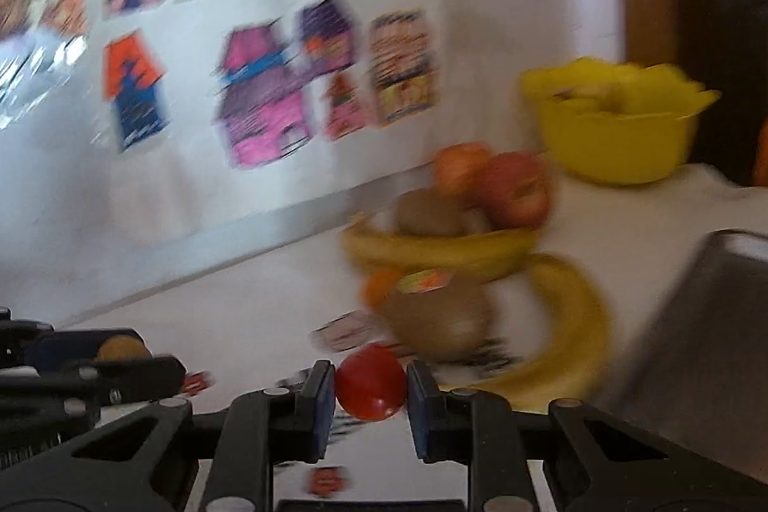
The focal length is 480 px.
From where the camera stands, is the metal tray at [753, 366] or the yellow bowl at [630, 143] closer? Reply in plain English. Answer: It's the metal tray.
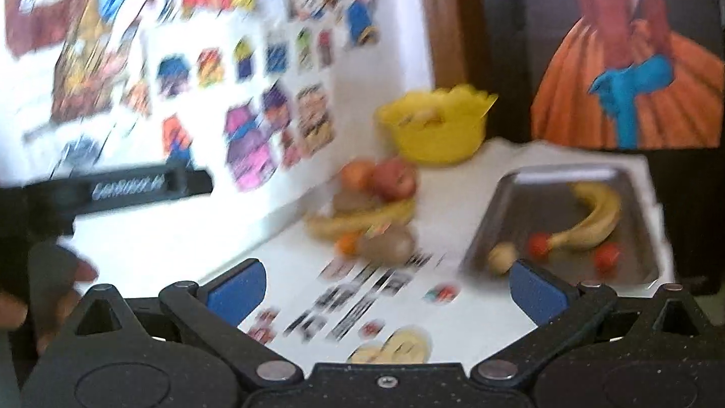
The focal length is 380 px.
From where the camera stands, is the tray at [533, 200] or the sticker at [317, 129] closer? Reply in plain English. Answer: It's the tray.
